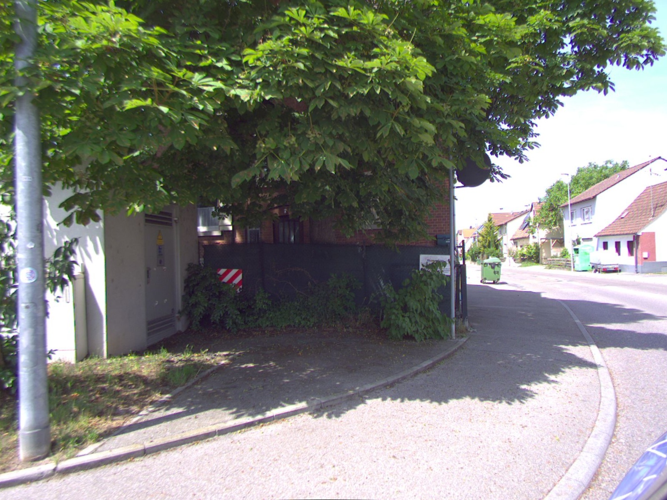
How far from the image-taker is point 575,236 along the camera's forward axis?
3953 cm

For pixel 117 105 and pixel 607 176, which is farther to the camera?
pixel 607 176

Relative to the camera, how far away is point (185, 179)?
4.57 m

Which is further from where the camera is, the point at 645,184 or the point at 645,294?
the point at 645,184

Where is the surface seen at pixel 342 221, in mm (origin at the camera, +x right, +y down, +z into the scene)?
(129, -406, 5981)

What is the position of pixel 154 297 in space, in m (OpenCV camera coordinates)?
(-2.80, 0.72, 6.43)

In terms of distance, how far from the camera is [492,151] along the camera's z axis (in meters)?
7.22

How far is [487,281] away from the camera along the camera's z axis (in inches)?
949

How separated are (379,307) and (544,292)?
516 inches

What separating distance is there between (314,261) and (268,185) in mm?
2033

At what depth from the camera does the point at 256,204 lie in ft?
28.5

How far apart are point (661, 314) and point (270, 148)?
11573 mm

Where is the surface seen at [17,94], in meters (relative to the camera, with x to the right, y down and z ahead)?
(-1.98, -0.94, 2.56)

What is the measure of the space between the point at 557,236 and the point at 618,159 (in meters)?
9.50

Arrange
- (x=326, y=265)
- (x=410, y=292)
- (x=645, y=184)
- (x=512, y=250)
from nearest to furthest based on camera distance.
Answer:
(x=410, y=292) → (x=326, y=265) → (x=645, y=184) → (x=512, y=250)

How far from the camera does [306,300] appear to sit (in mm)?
8054

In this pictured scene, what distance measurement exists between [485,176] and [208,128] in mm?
4739

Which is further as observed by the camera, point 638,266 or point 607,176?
point 607,176

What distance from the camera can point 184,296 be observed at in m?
7.35

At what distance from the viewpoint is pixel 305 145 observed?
3.48 m

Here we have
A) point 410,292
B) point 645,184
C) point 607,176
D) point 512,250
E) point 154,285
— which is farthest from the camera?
point 512,250

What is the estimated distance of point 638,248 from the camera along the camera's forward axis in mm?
29730

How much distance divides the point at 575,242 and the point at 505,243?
3150 cm
